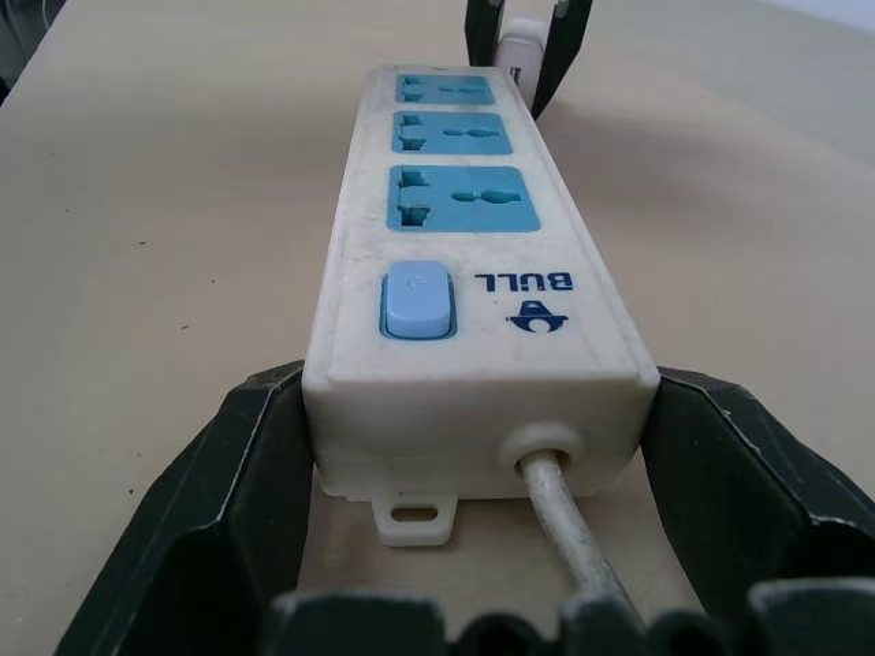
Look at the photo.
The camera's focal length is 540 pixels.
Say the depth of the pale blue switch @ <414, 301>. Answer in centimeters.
Its depth is about 8.6 cm.

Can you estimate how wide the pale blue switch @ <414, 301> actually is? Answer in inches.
Something like 0.4 in.

